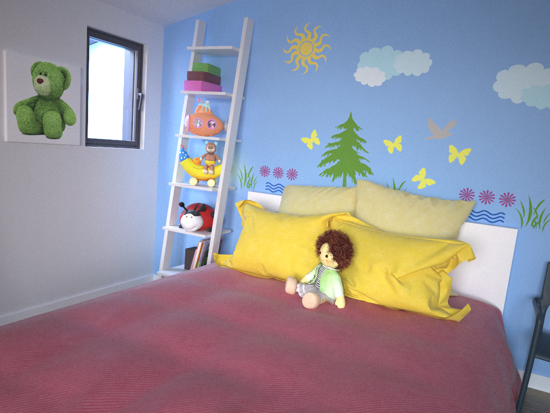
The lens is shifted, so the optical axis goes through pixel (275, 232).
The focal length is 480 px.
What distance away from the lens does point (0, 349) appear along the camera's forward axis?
4.51 feet

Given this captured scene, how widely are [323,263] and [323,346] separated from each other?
512 millimetres

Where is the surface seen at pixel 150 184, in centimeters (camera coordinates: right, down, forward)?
(-89, -35, 340)

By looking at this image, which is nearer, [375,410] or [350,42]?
[375,410]

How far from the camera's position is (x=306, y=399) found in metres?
1.26

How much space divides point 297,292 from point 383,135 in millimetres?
1122

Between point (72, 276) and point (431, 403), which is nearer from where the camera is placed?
point (431, 403)

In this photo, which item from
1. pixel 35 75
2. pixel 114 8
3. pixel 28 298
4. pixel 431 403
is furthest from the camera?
pixel 114 8

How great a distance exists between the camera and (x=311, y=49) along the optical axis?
9.18ft

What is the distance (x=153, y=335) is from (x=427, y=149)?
1767 millimetres

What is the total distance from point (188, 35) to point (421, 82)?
1.60m

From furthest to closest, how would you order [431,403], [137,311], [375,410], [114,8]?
[114,8], [137,311], [431,403], [375,410]

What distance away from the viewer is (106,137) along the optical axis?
3.06m

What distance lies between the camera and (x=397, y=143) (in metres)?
2.63

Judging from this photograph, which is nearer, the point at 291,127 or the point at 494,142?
the point at 494,142

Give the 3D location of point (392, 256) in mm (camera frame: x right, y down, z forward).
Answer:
(494, 101, 2003)

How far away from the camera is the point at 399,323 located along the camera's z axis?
6.10 ft

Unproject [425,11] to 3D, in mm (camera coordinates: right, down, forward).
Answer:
(784, -1153, 2483)

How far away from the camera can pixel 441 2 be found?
8.01 feet

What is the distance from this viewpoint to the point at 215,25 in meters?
3.09

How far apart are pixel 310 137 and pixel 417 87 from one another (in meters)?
0.67

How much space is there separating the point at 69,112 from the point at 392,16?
6.14ft

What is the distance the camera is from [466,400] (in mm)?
1389
